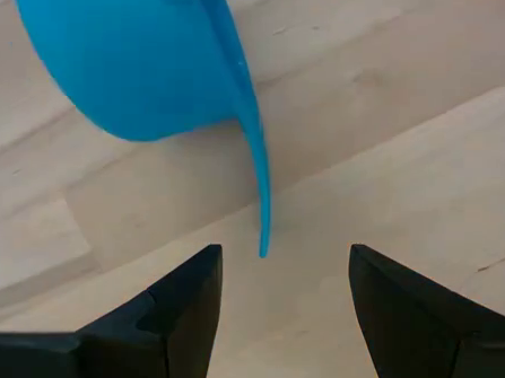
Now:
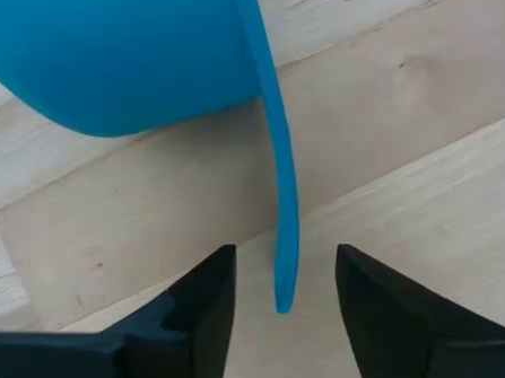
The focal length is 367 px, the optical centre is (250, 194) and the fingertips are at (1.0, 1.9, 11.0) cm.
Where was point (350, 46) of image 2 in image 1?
[317, 65]
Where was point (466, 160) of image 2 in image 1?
[406, 148]
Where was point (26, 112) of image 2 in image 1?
[81, 117]
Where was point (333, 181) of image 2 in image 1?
[304, 164]
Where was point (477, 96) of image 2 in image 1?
[412, 101]
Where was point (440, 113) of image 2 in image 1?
[384, 114]
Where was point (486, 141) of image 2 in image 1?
[421, 134]
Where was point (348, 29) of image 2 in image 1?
[316, 52]
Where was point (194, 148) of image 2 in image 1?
[199, 146]
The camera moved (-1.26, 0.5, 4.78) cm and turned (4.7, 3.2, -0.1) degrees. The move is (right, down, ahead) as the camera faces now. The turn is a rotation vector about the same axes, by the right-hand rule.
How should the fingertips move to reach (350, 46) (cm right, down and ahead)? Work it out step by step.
Same point in image 1: (317, 65)
Lens distortion: small
Without the rotation = (317, 65) rotated by (-4.7, -3.2, 0.1) degrees = (295, 99)
Parallax in x = 295 - 350 = -55 px
Pixels from centre = 295 - 250 = 45 px
Depth = (focal length * move right - pixels from centre * move ahead) / parallax = (367 * (-1.26) - 45 * 4.78) / (-55) = (-462.42 - 215.1) / (-55) = -677.52 / (-55) = 12.3 cm
Right of the camera = (x - centre x) * depth / focal length = (350 - 250) * 12.3 / 367 = 3.4 cm
Down from the camera = (y - centre y) * depth / focal length = (46 - 194) * 12.3 / 367 = -5.0 cm
Offset = (right, down, depth) - fingertips = (3.4, -5.0, 12.3) - (1.0, 1.9, 11.0) = (2.4, -6.9, 1.3) cm
Between the fingers? no
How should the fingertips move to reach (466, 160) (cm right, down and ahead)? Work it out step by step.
Same point in image 1: (406, 148)
Lens distortion: small
Without the rotation = (406, 148) rotated by (-4.7, -3.2, 0.1) degrees = (381, 179)
Parallax in x = 381 - 466 = -85 px
Pixels from centre = 381 - 250 = 131 px
Depth = (focal length * move right - pixels from centre * move ahead) / parallax = (367 * (-1.26) - 131 * 4.78) / (-85) = (-462.42 - 626.18) / (-85) = -1088.6 / (-85) = 12.8 cm
Right of the camera = (x - centre x) * depth / focal length = (466 - 250) * 12.8 / 367 = 7.5 cm
Down from the camera = (y - centre y) * depth / focal length = (160 - 194) * 12.8 / 367 = -1.2 cm
Offset = (right, down, depth) - fingertips = (7.5, -1.2, 12.8) - (1.0, 1.9, 11.0) = (6.5, -3.1, 1.8) cm
Between the fingers? no
